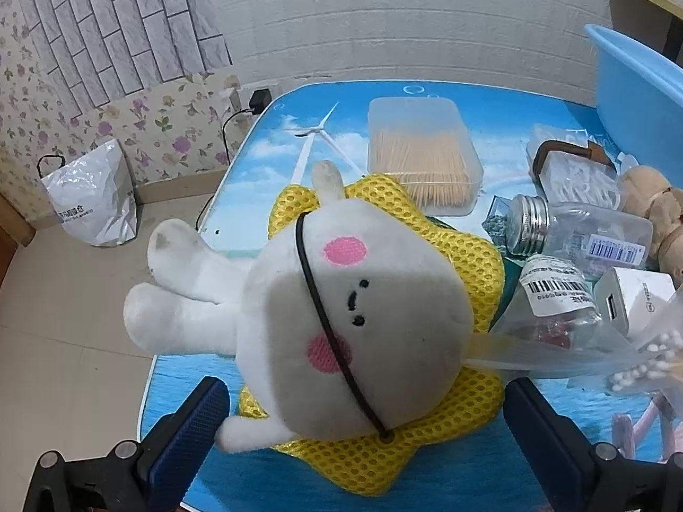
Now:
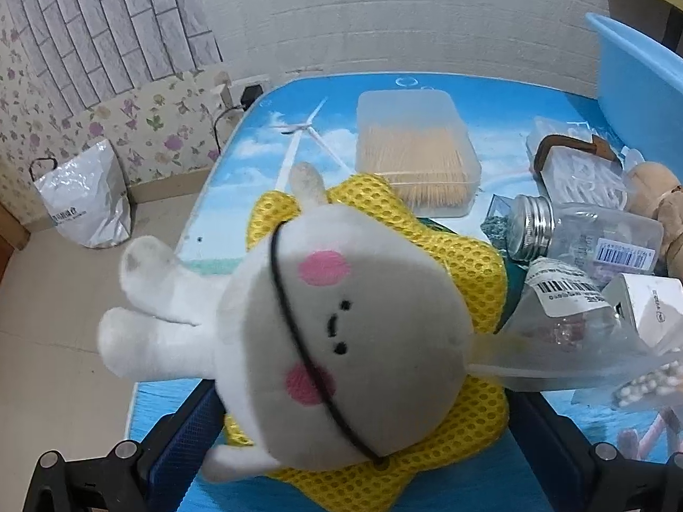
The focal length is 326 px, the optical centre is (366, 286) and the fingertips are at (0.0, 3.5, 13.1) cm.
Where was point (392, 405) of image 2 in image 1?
[398, 372]
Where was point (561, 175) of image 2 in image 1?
[557, 178]
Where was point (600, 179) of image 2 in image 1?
[594, 181]
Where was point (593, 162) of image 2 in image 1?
[588, 166]
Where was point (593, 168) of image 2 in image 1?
[588, 171]
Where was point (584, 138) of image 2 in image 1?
[580, 144]
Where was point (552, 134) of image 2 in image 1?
[550, 140]
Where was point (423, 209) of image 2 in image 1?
[430, 207]
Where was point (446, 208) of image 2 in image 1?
[450, 207]
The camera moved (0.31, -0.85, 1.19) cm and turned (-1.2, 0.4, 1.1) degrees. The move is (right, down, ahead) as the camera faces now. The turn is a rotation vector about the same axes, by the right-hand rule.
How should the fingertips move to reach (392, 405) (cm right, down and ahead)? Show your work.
In image 1: (398, 372)
Lens distortion: small
Corrected for the turn = (398, 372) rotated by (1.2, -0.4, -1.1) degrees = (397, 364)
Shift in y = 364 − 405 = -41 px
Pixels from centre = 364 − 286 = 78 px
Depth = (focal length × move down − pixels from centre × move ahead) / shift = (326 × (-0.85) − 78 × 1.19) / (-41) = (-277.1 − 92.82) / (-41) = -369.92 / (-41) = 9.0 cm
Right of the camera = (x − centre x) × depth / focal length = (392 − 366) × 9.0 / 326 = 0.7 cm
Down from the camera = (y − centre y) × depth / focal length = (405 − 286) × 9.0 / 326 = 3.3 cm
Offset = (right, down, depth) − fingertips = (0.7, 3.3, 9.0) − (0.0, 3.5, 13.1) = (0.7, -0.2, -4.1) cm
Is that point where the fingertips would close? maybe
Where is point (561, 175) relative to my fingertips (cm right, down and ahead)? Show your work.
In image 1: (557, 178)
Lens distortion: too large to triangulate
Depth ≈ 15.0 cm
Right of the camera ≈ 10.8 cm
Down from the camera ≈ -6.2 cm
Offset = (right, down, depth) − fingertips = (10.8, -6.2, 15.0) − (0.0, 3.5, 13.1) = (10.8, -9.7, 1.9) cm
Is that point where the fingertips would close? no
